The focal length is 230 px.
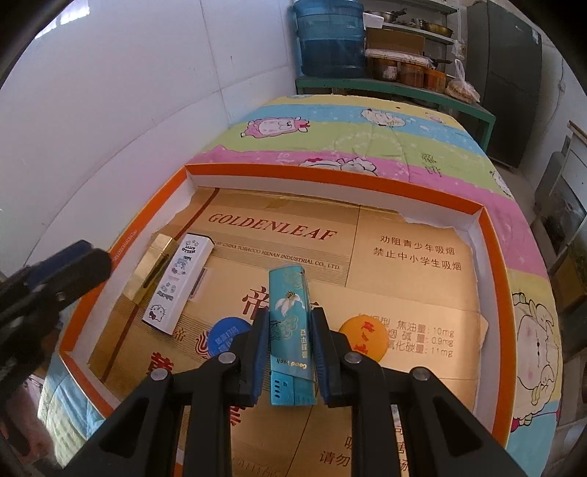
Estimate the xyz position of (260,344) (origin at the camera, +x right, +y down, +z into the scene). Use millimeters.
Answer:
(-13, 38, 91)

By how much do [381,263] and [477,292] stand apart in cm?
8.2

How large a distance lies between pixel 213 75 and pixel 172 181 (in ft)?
0.914

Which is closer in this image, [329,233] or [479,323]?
[479,323]

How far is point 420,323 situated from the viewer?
0.119 meters

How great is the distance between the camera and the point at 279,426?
97 mm

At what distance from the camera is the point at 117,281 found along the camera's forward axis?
157mm

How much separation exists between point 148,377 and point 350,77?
3.136ft

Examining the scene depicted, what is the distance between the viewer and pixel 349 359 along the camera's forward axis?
7.8 cm

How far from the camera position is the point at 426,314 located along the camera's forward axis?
0.399ft

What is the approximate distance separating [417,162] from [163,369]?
0.318m

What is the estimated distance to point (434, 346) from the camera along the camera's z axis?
10.9cm

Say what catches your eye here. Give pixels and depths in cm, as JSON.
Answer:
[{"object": "teal box", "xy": [289, 331], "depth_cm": 11.6}, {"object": "blue disc", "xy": [225, 339], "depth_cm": 11.5}, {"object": "orange disc", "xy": [363, 339], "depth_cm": 10.8}]

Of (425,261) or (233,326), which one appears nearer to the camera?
(233,326)

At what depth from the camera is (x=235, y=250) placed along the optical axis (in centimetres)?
17.1

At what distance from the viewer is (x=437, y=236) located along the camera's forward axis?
0.522 feet

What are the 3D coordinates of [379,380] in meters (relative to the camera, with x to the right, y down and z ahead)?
(0.030, 0.043, 0.065)

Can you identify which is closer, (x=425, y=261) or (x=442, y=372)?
(x=442, y=372)
